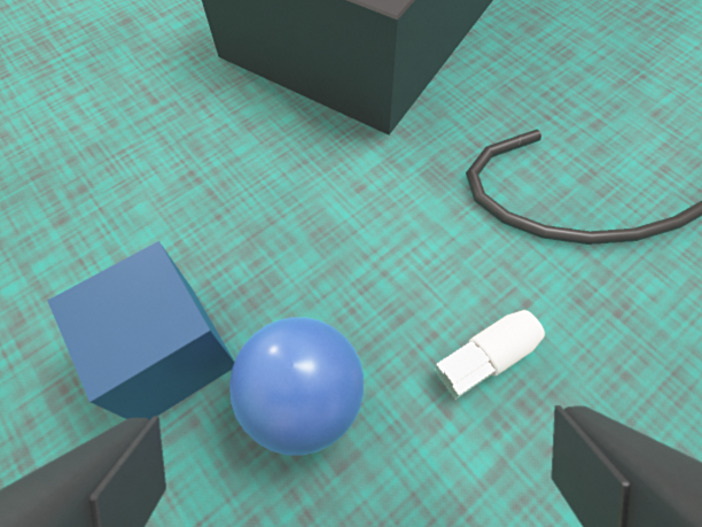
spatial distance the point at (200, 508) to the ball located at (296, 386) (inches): 2
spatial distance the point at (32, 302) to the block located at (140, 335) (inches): 3
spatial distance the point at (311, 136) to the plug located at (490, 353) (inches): 5
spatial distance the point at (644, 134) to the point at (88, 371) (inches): 9
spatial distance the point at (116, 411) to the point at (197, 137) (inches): 5
